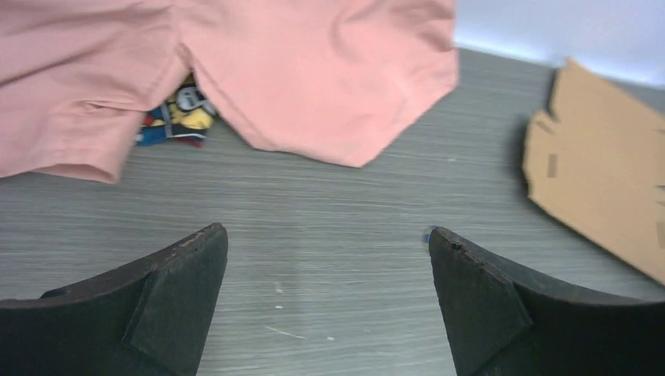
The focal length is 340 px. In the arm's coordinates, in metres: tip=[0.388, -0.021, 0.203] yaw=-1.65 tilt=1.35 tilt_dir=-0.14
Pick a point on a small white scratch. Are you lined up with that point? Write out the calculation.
Small white scratch: pixel (273, 329)
Where the gripper would land if it went straight down: (273, 298)
Error right in the image ≈ 0.002 m
Error up in the image ≈ -0.026 m
Image right, in the arm's axes = (cos(yaw), sin(yaw)) = (cos(-1.65), sin(-1.65)) = (-0.079, -0.997)
Image up, in the arm's axes = (-sin(yaw), cos(yaw)) = (0.997, -0.079)
Move = error right × image right + error up × image up = 0.002 × (-0.079, -0.997) + (-0.026) × (0.997, -0.079) = (-0.026, 0.000) m
New position = tip + move = (0.388, -0.021) + (-0.026, 0.000) = (0.362, -0.021) m
Distance to move = √((-0.026)² + 0.000²) = 0.026 m
Lined up (within 0.02 m)? 0.026 ≥ 0.02, so no
